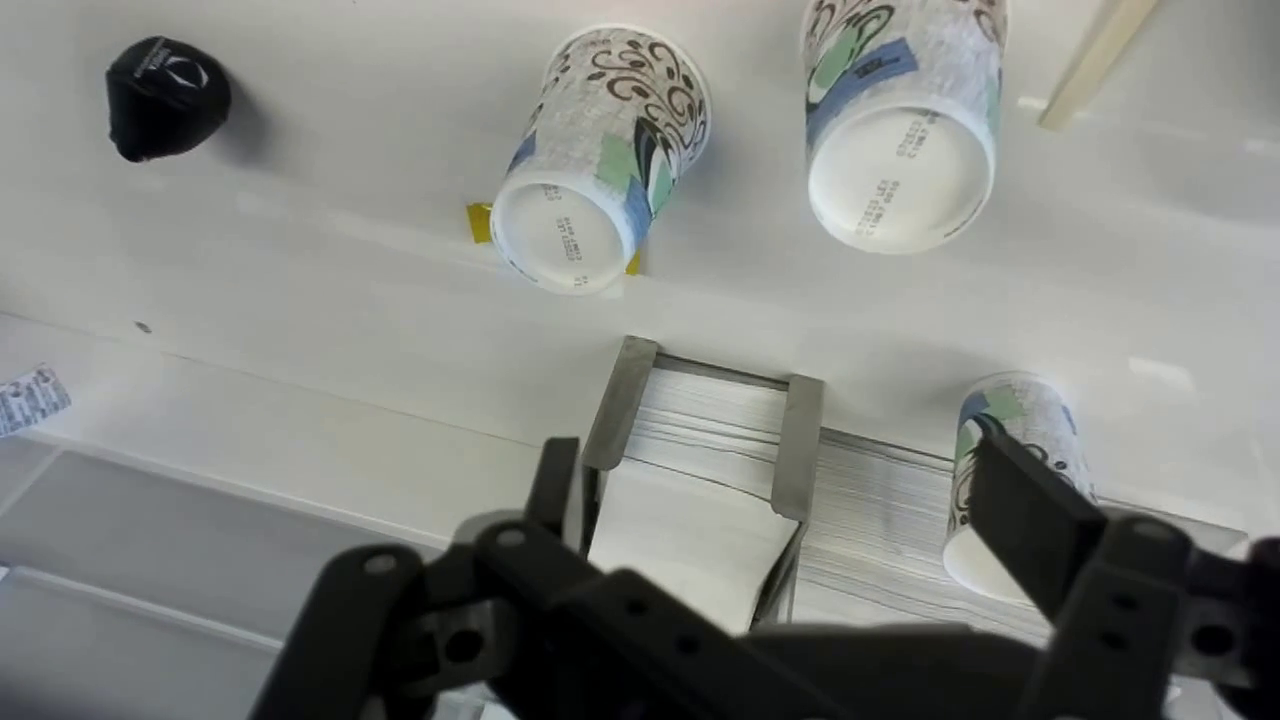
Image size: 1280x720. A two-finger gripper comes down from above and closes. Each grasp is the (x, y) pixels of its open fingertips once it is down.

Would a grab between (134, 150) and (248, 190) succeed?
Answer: No

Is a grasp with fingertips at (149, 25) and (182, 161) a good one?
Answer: Yes

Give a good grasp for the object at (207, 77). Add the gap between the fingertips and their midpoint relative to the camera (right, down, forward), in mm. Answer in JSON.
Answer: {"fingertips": [[134, 31], [198, 156]], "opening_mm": 74, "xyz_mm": [-263, -148, 406]}

